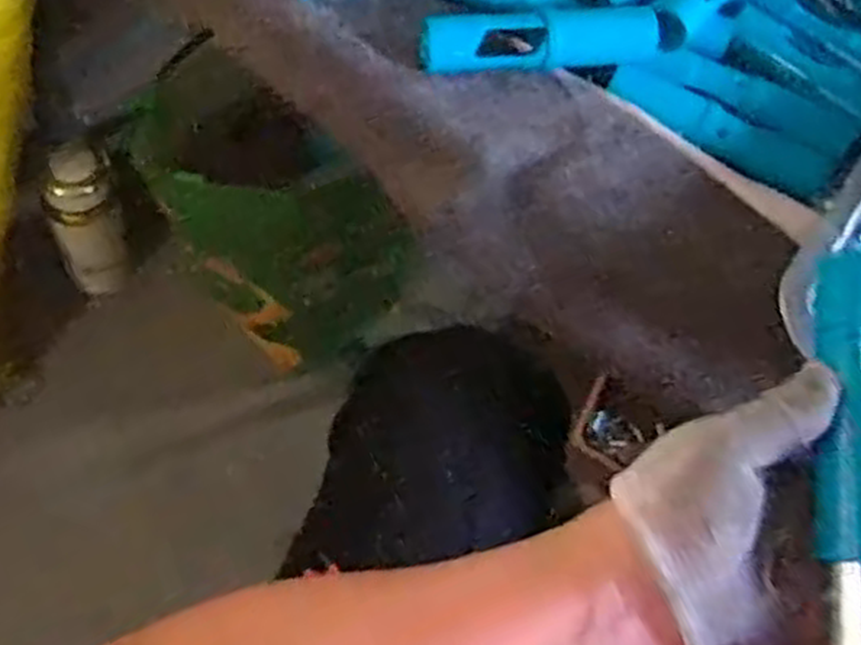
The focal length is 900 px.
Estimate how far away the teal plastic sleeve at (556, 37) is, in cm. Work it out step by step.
Edge pixels: (420, 45), (664, 35)
True size ≈ 12.9 cm
Apparent size = √((664 − 420)² + (45 − 35)²) = 244 px
Depth = focal length × true size / apparent size = 900 × 12.9 / 244 = 47.6 cm
